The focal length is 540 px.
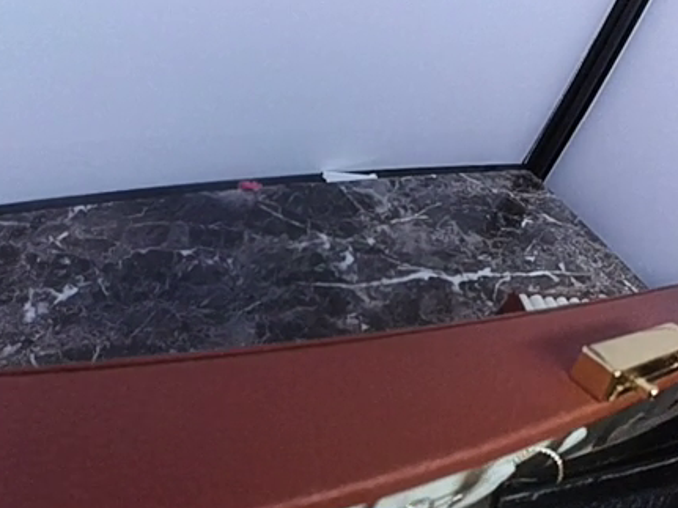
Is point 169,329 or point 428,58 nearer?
point 169,329

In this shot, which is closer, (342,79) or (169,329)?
(169,329)

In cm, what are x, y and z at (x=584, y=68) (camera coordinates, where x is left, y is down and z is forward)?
(-33.2, -25.4, 65.4)

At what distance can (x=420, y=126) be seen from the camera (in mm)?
585

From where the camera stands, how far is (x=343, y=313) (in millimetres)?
390

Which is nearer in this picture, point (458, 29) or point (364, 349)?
point (364, 349)

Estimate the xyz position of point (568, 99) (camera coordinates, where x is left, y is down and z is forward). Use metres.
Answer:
(-0.318, -0.215, 0.684)

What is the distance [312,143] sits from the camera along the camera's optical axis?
1.716 feet

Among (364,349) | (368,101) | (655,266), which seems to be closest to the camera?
(364,349)

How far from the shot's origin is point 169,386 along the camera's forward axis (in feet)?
0.210

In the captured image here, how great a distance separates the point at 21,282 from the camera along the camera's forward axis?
1.036ft

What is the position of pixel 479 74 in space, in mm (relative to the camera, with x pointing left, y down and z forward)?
(-157, -203, 573)

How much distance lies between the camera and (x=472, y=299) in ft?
1.469

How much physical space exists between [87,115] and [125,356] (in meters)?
0.189

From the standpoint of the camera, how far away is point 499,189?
62.0 cm

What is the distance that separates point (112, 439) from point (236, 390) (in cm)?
1.7

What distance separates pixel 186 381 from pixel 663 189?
2.321 ft

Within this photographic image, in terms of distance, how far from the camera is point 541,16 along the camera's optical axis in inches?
21.82

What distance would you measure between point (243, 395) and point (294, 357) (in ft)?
0.037

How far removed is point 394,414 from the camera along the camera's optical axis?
0.068m

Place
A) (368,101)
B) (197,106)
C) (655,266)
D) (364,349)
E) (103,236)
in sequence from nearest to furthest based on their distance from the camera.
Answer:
1. (364,349)
2. (103,236)
3. (197,106)
4. (368,101)
5. (655,266)

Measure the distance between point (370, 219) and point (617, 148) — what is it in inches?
15.93
